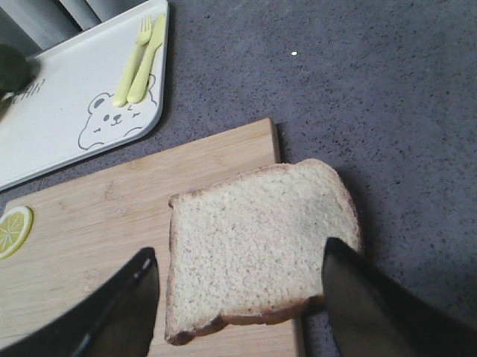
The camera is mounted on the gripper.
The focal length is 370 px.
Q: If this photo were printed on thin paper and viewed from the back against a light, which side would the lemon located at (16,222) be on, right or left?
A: right
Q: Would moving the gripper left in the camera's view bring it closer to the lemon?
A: yes
